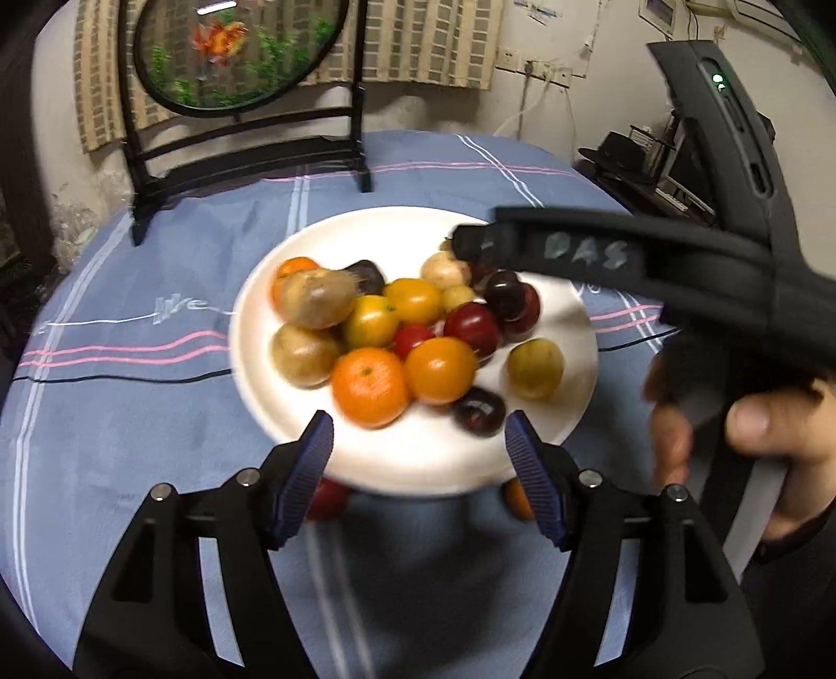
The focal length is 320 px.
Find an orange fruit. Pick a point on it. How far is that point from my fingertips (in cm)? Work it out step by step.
Where the fingertips would meet: at (417, 415), depth ≈ 13.1 cm
Orange fruit: at (370, 390), depth ≈ 16.3 cm
Ahead = object depth - fingertip depth = 16.3 - 13.1 = 3.2 cm
Right of the fingertips ≈ -2.5 cm
Down from the fingertips ≈ -0.4 cm
Distance = √(ahead² + right² + down²) = √(3.2² + (-2.5)² + (-0.4)²) = 4.1 cm
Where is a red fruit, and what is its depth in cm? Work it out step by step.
Position in the image: (471, 322)
Opposite edges: (452, 311), (498, 343)
Size in the image = √((498 - 452)² + (343 - 311)²) = 56 px
True size ≈ 3.5 cm
Depth = focal length × true size / size in the image = 320 × 3.5 / 56 = 20.0 cm
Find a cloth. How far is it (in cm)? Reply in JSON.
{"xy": [442, 588], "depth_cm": 12.5}
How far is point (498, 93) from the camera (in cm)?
89.6
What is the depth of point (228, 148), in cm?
81.3
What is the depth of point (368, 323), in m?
0.187
